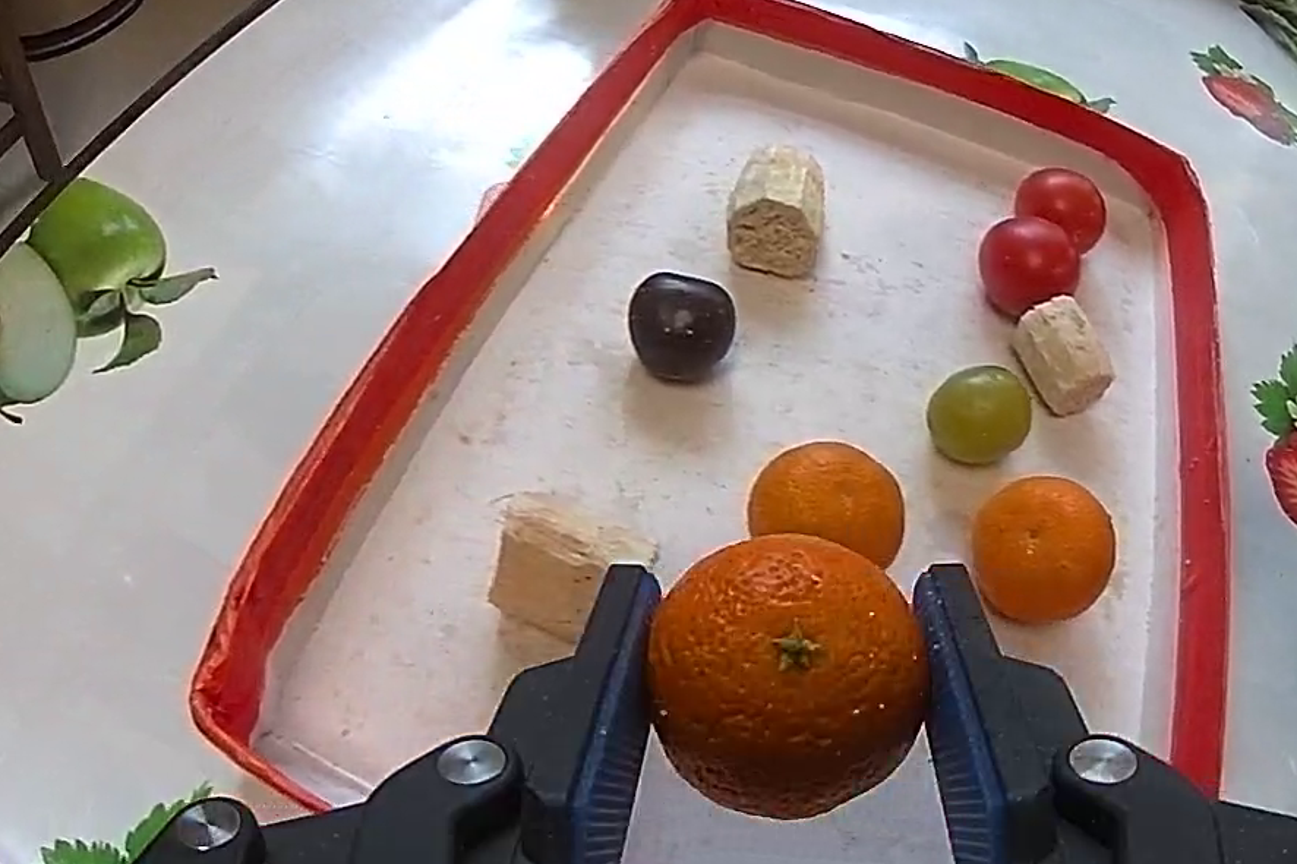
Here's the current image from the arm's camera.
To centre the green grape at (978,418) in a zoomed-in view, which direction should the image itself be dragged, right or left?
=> left
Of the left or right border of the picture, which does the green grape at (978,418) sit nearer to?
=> right
